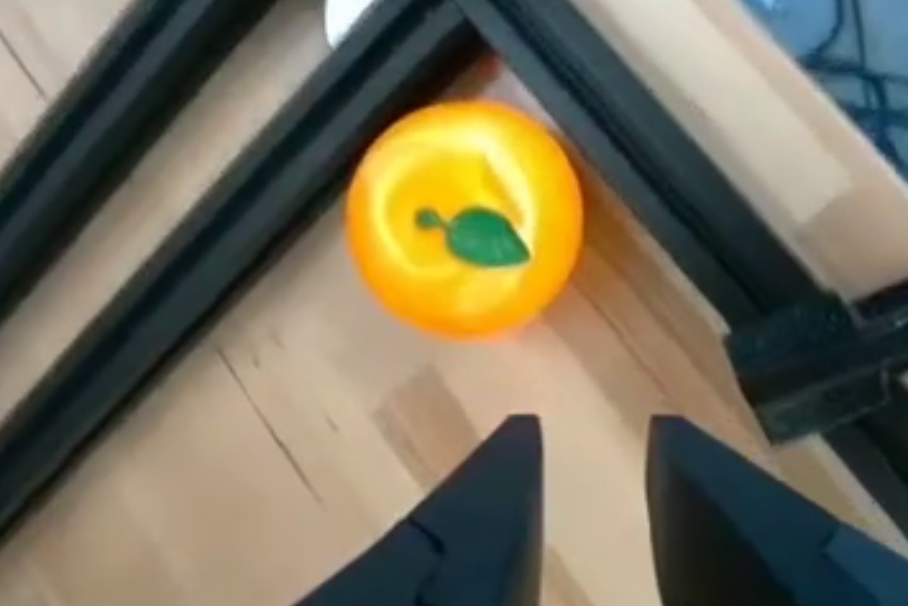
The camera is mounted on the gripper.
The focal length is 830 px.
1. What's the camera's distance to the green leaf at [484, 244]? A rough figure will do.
16cm
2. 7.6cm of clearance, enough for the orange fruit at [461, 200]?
yes
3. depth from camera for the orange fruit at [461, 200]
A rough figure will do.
17cm
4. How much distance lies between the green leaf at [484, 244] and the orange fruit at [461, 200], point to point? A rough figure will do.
1cm
